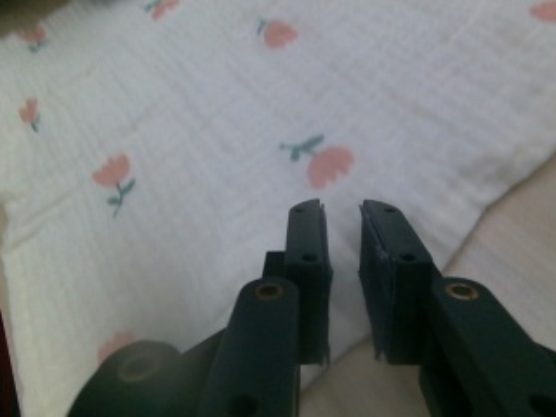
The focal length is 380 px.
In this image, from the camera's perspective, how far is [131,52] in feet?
0.65

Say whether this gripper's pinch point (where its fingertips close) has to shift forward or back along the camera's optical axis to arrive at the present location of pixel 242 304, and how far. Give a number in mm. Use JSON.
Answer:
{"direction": "back", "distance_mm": 45}

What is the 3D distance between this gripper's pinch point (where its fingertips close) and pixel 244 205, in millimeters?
31

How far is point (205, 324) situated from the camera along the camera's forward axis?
0.333ft

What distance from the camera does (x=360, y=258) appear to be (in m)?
0.09

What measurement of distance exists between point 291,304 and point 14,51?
255 millimetres

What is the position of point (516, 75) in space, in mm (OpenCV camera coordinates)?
(79, -44, 118)

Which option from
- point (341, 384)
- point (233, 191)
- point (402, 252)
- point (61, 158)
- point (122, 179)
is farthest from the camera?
point (61, 158)

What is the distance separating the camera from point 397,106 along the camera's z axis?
129mm

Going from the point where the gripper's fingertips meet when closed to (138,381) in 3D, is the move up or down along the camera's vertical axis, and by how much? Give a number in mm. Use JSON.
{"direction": "down", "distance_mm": 17}

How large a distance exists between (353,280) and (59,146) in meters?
0.15

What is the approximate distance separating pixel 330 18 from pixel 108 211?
0.402 feet

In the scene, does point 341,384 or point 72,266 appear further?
point 72,266

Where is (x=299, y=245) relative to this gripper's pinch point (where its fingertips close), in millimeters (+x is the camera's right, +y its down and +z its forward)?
(-13, -1, -31)

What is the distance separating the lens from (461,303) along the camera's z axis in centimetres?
6.2

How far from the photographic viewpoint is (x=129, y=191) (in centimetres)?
14.9

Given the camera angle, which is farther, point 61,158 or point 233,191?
point 61,158

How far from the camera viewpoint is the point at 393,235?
3.12 inches

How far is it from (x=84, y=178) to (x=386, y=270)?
0.461ft

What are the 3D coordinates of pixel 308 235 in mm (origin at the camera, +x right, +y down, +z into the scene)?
(7, 6, 83)

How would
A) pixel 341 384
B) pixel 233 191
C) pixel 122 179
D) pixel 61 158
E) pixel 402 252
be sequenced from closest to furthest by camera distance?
pixel 402 252
pixel 341 384
pixel 233 191
pixel 122 179
pixel 61 158

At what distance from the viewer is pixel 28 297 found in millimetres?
128

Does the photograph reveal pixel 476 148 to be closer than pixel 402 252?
No

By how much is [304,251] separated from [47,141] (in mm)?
162

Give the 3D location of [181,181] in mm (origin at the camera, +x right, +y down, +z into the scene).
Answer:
(-35, -10, 141)

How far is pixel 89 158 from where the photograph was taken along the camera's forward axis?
6.73 inches
